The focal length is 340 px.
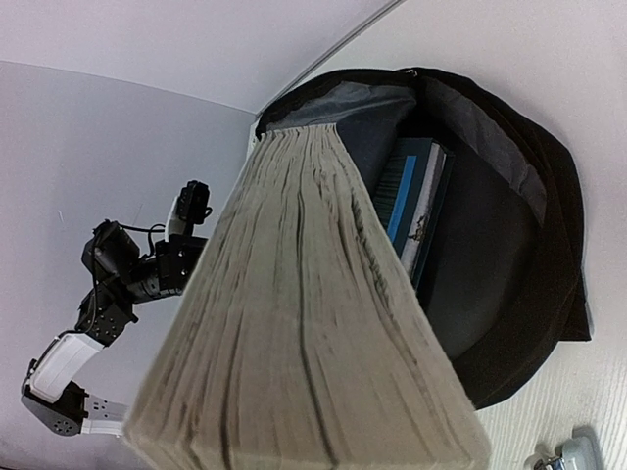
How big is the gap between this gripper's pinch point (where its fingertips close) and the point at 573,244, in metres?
0.211

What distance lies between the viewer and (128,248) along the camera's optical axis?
39.7cm

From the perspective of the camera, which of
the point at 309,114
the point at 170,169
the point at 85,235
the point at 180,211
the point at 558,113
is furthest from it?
the point at 170,169

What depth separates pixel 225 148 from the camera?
89.9 centimetres

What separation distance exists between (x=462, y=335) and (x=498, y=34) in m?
0.304

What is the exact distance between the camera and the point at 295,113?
31.6 centimetres

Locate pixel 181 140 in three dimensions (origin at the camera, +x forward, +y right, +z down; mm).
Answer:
(835, -332, -254)

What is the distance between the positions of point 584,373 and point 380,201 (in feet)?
0.743

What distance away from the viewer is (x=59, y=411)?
40.0 cm

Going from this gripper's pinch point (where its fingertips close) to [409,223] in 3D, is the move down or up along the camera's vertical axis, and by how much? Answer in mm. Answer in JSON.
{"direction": "up", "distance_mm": 61}

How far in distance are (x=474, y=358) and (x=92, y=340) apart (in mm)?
468

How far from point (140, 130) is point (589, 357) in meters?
0.948

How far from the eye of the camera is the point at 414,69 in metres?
0.273

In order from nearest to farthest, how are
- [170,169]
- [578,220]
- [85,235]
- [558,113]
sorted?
[578,220] < [558,113] < [85,235] < [170,169]

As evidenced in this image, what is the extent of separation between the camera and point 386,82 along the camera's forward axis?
27.8 cm

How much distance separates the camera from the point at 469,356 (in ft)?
0.804

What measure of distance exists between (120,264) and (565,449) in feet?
1.643

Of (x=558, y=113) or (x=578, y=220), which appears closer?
(x=578, y=220)

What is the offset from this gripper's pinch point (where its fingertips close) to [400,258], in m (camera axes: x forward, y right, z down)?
(0.169, 0.073, -0.033)

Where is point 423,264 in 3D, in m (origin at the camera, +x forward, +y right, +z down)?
(0.282, 0.102, 0.025)

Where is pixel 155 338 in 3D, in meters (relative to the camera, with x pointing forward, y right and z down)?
(0.759, -0.376, 0.256)

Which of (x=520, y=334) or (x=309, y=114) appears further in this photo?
(x=309, y=114)

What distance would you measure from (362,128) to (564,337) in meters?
0.250

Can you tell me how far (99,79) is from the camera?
28.18 inches

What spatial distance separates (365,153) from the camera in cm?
29.8

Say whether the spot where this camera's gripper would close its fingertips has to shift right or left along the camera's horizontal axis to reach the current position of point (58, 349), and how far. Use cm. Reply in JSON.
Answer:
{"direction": "left", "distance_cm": 37.1}
